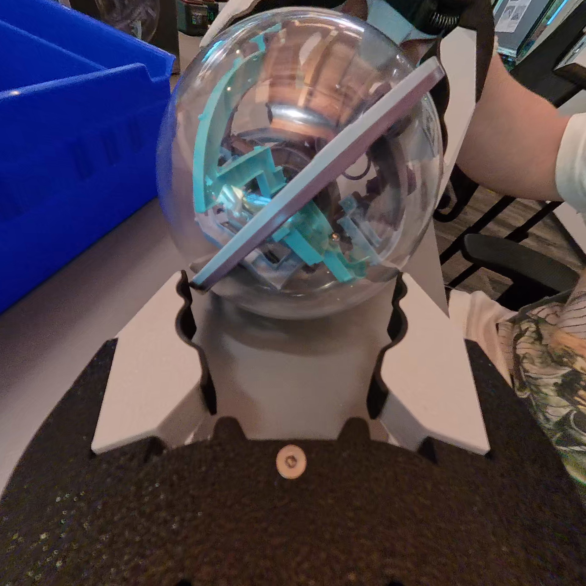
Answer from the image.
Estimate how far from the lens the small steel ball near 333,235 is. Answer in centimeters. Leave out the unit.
9
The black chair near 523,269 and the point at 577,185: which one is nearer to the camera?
point at 577,185
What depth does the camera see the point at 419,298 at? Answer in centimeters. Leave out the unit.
11
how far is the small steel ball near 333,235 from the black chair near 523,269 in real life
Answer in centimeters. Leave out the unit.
49
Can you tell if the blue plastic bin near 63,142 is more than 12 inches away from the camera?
no
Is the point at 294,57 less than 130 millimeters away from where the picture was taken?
yes
